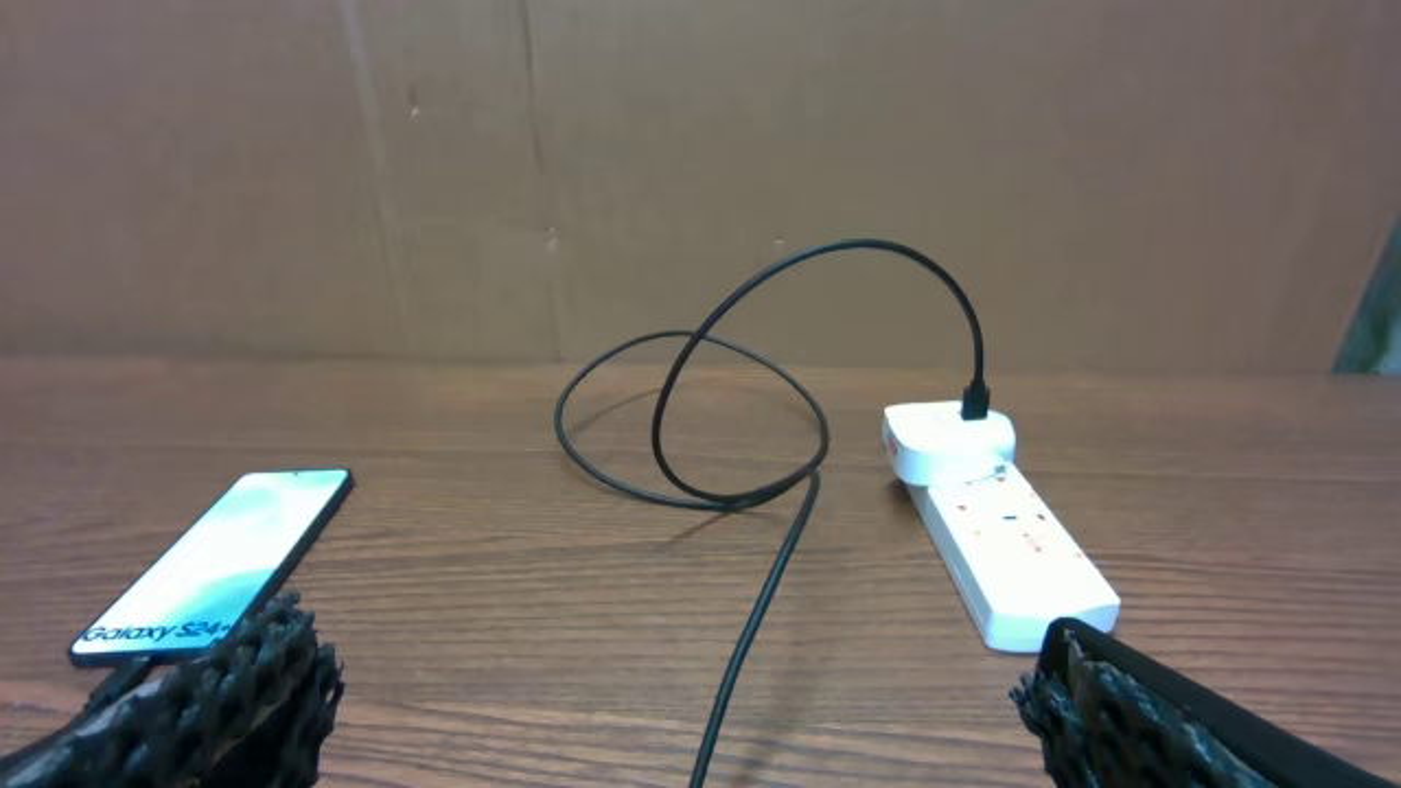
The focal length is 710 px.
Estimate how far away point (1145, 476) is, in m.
0.460
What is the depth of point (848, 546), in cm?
40.1
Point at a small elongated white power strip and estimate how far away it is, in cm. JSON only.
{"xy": [1029, 581], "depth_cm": 33.5}
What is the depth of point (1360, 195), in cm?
53.2
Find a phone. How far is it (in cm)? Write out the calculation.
Position in the image: (226, 565)
Edge pixels: (131, 658), (325, 468)
Size in the image = √((325 − 131)² + (658 − 468)²) = 272 px
Physical size ≈ 15.5 cm
Distance = focal length × physical size ÷ size in the image = 710 × 15.5 ÷ 272 = 40.5 cm
